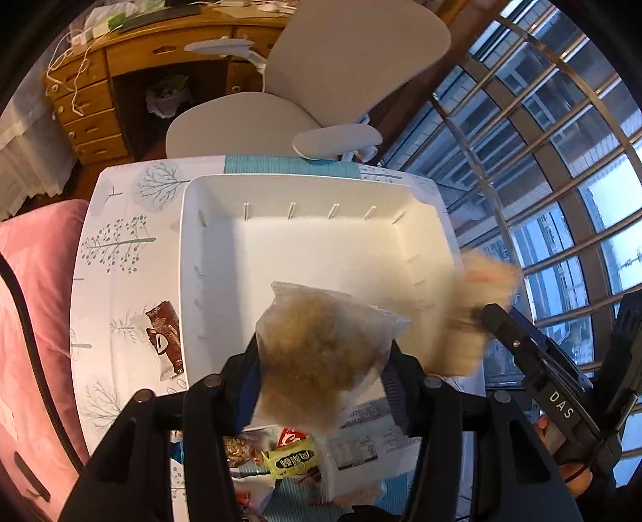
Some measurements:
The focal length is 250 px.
Along the camera's viewing axis, the white bin located at 189,241 is 22.8 cm out.
The range from the camera to the grey office chair located at 281,113 is 67.0 cm.
The range from the camera to the tree-print tablecloth located at 120,249 is 25.5 cm.
Relative to the camera, the brown wrapped snack located at 163,341 sits at a depth of 23.2 cm.
The surface at 349,124 sits deeper in the scene than the surface at 123,249, by 17.7 cm.
A string stretched from the grey office chair located at 281,113 to the white bin located at 189,241 would measure 65.3 cm.
Comparing how far the surface at 420,100 and the surface at 323,75 are from the camera, the nearer is the surface at 323,75.
When the surface at 379,123 and the surface at 118,298 are compared by camera distance, the farther is the surface at 379,123.
